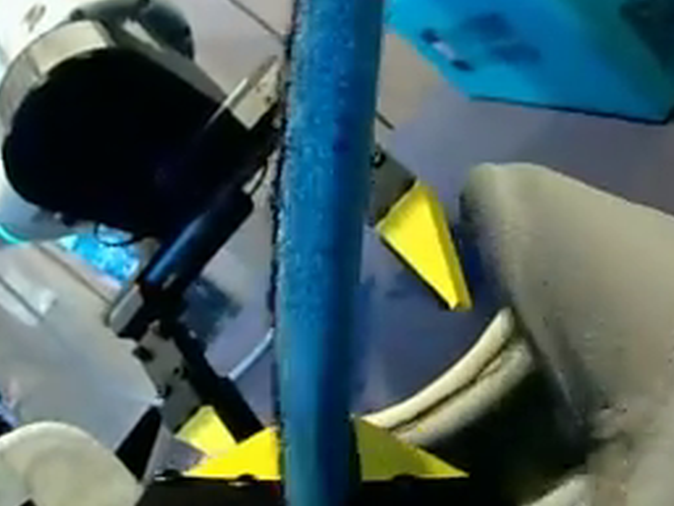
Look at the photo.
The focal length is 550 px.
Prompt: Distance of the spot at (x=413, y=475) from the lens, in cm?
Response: Roughly 9.4 centimeters from the viewpoint.

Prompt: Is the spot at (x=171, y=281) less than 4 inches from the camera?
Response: No

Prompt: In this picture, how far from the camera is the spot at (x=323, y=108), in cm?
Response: Roughly 5.9 centimeters from the viewpoint.

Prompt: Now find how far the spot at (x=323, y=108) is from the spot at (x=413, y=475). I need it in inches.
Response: About 2.7 inches, straight-line.

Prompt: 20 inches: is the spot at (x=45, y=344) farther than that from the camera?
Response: Yes

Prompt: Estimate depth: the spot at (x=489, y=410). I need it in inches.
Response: Depth: 4.6 inches.

